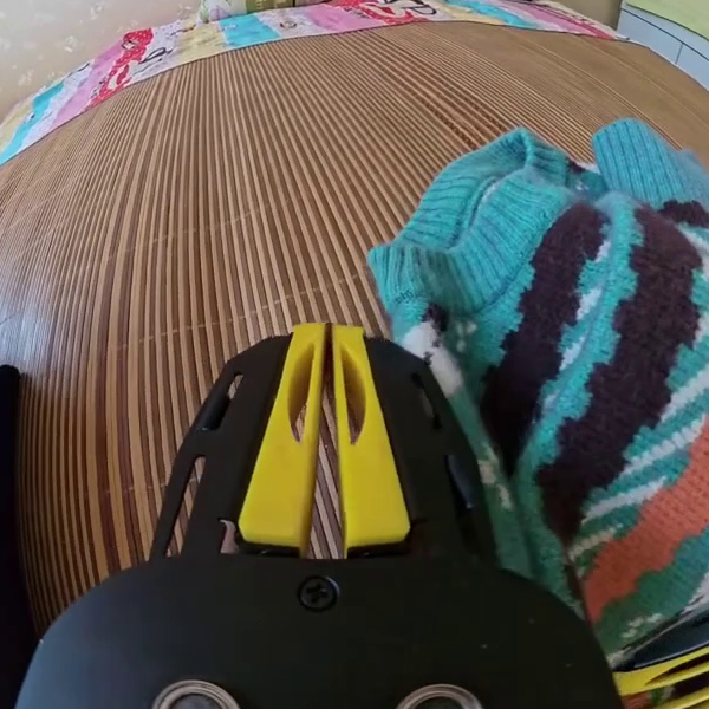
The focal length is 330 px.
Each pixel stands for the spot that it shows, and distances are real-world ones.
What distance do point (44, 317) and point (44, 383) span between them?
67 mm

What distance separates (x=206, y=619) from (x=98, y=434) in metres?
0.174

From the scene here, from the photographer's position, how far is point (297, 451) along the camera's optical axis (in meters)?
0.079

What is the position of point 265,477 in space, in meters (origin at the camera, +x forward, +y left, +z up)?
(0.073, 0.020, -0.029)

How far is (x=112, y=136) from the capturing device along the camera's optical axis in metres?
0.325

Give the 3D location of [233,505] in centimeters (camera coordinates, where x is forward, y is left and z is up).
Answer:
(6.6, 2.6, -3.3)

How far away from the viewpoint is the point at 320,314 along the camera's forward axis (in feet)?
0.616

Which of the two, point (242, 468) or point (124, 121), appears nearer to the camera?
point (242, 468)

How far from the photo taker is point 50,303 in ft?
0.674

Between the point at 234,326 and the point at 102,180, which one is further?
the point at 102,180

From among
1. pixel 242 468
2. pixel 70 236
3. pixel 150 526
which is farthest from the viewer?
pixel 70 236

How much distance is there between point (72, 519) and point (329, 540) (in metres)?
0.152

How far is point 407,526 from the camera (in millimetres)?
66

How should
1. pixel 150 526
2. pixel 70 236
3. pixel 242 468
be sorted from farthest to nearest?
pixel 70 236
pixel 150 526
pixel 242 468

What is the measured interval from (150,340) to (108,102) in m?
0.630

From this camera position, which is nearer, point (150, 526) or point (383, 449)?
point (383, 449)

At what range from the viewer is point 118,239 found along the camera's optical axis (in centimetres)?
22.7

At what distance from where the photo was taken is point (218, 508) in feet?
0.212

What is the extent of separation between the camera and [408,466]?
0.077 m

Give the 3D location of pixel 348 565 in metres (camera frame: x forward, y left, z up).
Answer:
(0.052, 0.001, -0.037)

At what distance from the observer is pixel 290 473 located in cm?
7.4

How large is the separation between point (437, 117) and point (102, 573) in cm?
45.5

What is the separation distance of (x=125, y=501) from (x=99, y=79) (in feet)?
3.508
